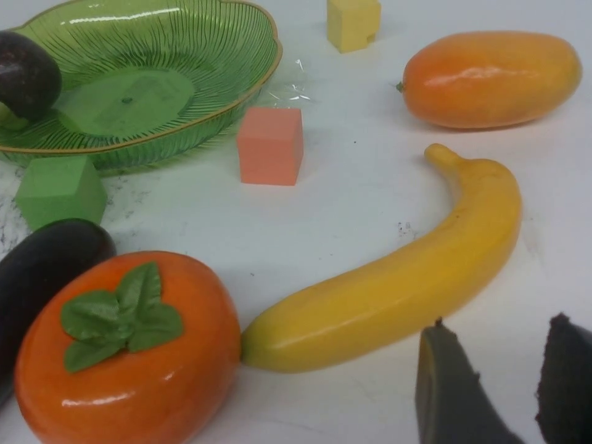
Checking: how far is the banana at (399, 290) from my camera right now? Round it. Don't use digits.
=> twenty-five centimetres
What is the distance between the camera and the spot at (117, 200)? Round it. Don't use digits.
=> thirty-six centimetres
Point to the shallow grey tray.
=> shallow grey tray not found
